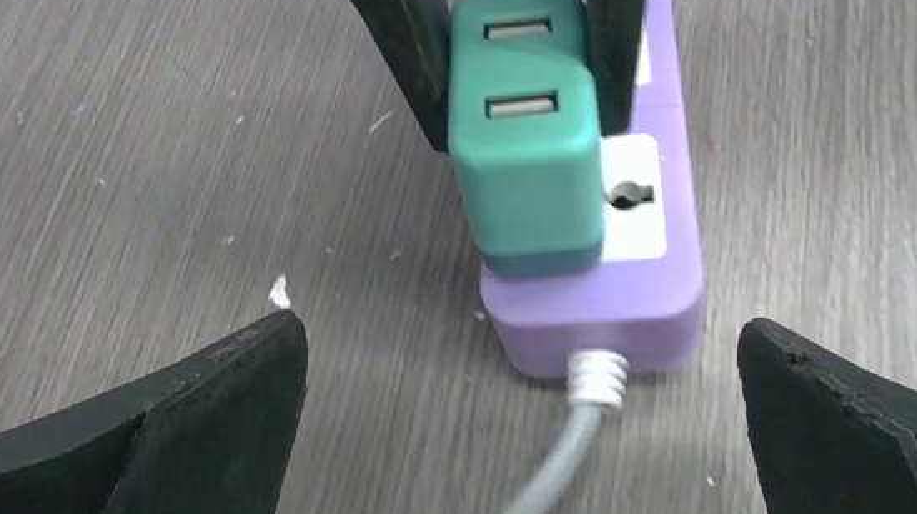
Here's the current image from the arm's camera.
Give the horizontal direction the purple socket strip has to move in to be centred in the image. Answer: Left.
From the teal plug, is the purple socket strip down or up in the frame? Answer: Down.
